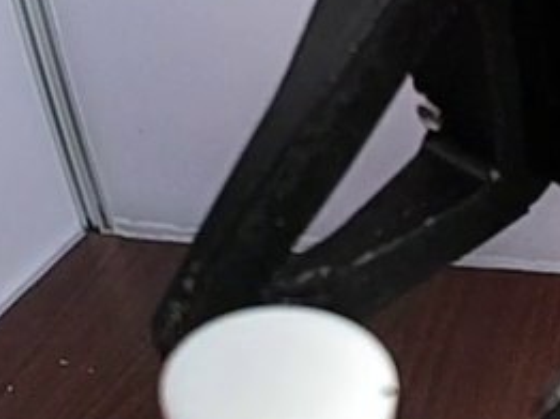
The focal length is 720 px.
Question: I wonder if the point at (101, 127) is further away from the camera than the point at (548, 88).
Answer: yes

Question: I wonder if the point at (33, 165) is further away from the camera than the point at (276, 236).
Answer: yes

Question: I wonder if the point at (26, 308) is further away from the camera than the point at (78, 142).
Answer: no

